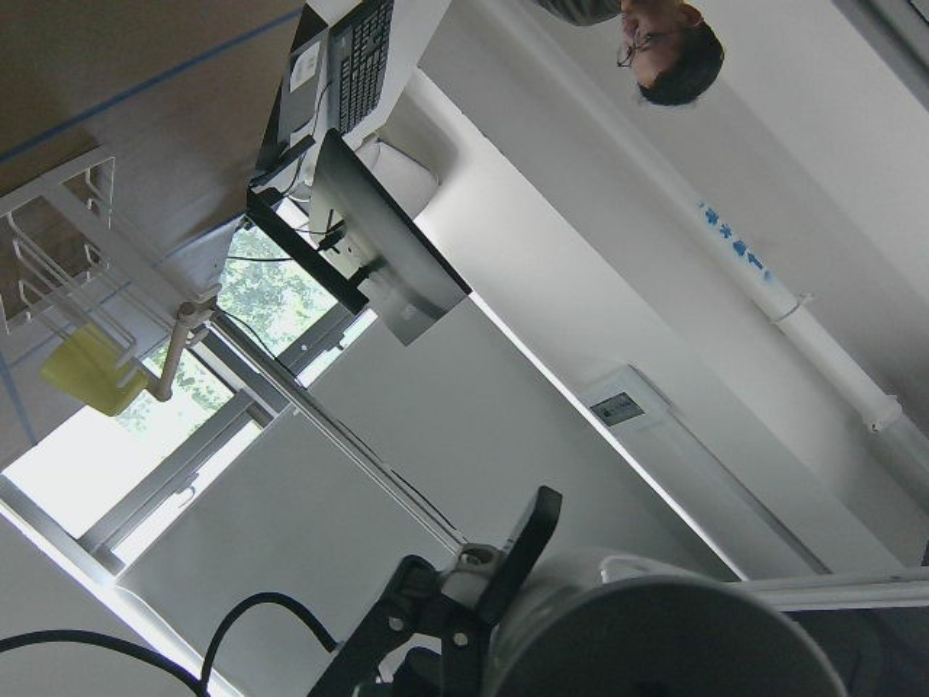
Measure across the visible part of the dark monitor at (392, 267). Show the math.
True size ≈ 31.7 cm
Edge pixels: (314, 174), (437, 320)
Size in pixels = √((437 - 314)² + (320 - 174)²) = 191 px
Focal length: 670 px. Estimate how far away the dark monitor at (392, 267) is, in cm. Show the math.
Depth = focal length · true size / size in pixels = 670 · 31.7 / 191 = 111.2 cm
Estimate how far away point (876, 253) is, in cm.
255.1
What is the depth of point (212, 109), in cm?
73.4
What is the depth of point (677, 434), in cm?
268.8
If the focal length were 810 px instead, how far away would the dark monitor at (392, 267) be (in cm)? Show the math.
Depth = focal length · true size / size in pixels = 810 · 31.7 / 191 = 134.4 cm
